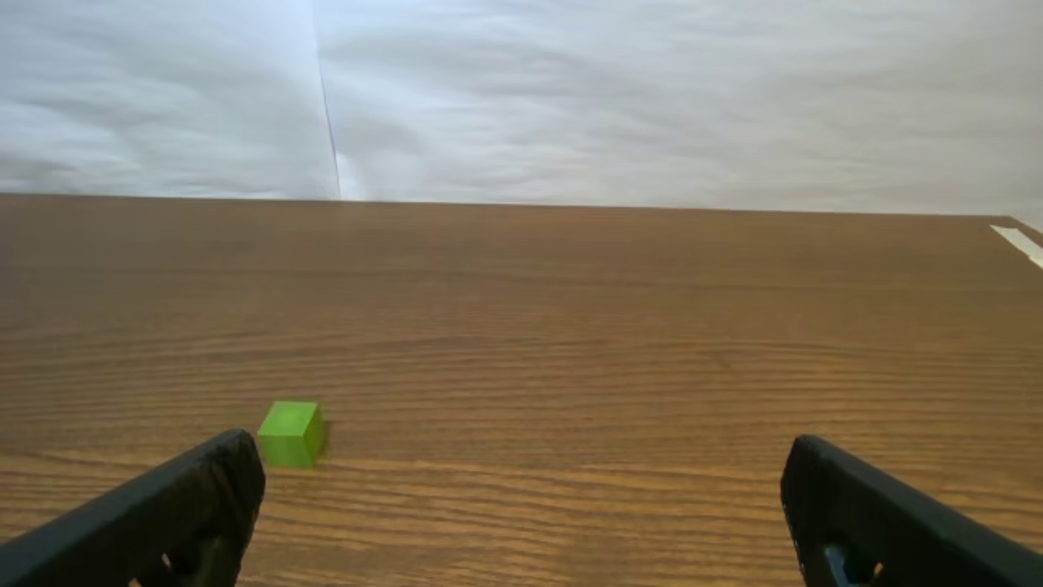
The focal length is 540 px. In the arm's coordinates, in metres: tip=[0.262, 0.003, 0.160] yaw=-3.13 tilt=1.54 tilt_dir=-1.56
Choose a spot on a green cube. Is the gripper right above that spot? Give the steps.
Green cube: at (292, 432)
Going straight down, the gripper lands: below the picture
Offset right in the picture ~ -0.130 m
Offset up in the picture ~ 0.151 m
Picture right, in the arm's axes = (cos(yaw), sin(yaw)) = (cos(-3.13), sin(-3.13)) = (-1.000, -0.012)
Picture up, in the arm's axes = (-sin(yaw), cos(yaw)) = (0.012, -1.000)
Move = offset right * picture right + offset up * picture up = -0.130 * (-1.000, -0.012) + 0.151 * (0.012, -1.000) = (0.132, -0.149) m
Target = tip + move = (0.262, 0.003) + (0.132, -0.149) = (0.394, -0.146) m
Length of the move = sqrt(0.132**2 + (-0.149)**2) = 0.199 m
Lined up (within 0.02 m)? 0.199 >= 0.02, so no
